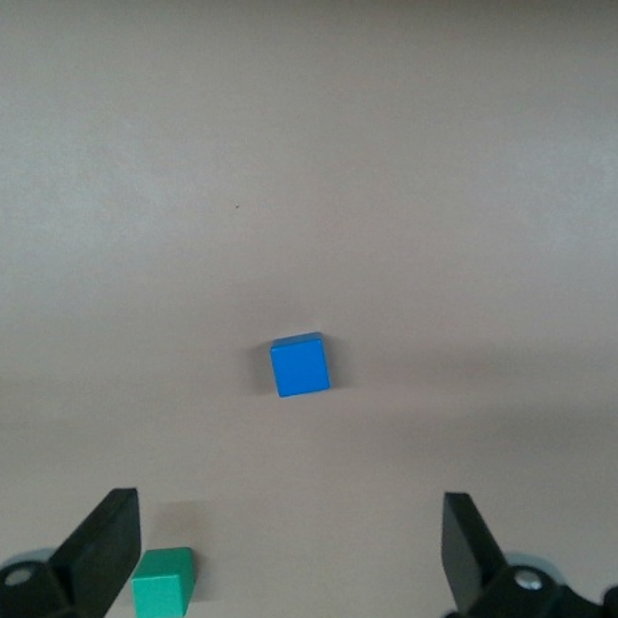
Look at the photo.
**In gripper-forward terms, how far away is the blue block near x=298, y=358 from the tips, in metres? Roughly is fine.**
~0.33 m

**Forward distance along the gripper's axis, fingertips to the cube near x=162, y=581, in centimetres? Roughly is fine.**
~33 cm

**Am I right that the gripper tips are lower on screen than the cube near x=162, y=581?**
No

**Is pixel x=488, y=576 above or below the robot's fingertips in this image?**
Below

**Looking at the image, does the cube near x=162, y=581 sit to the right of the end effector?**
No

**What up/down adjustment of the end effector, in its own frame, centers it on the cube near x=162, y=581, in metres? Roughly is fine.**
Down by 0.25 m

